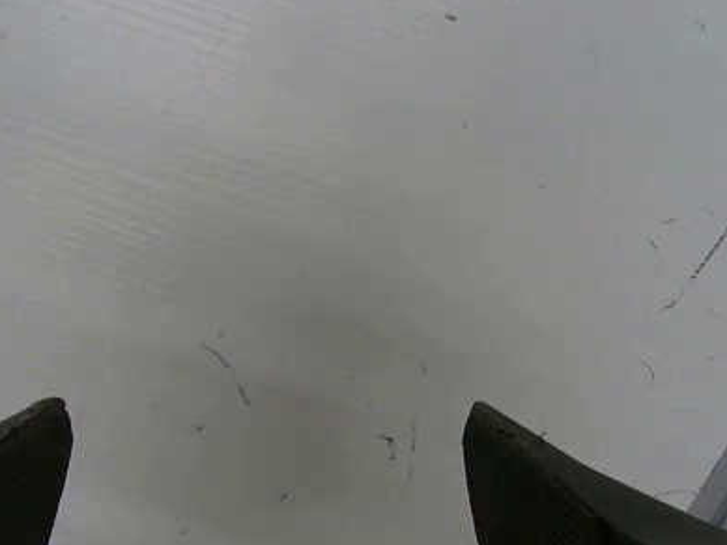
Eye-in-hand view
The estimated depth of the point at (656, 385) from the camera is 33.2 cm.
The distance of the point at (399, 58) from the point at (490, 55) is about 3.4 cm.
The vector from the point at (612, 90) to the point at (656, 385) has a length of 13.0 cm.
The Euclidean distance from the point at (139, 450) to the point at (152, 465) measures 1.0 cm.
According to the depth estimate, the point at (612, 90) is 29.4 cm from the camera.
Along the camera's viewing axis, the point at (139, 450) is 31.9 cm out.
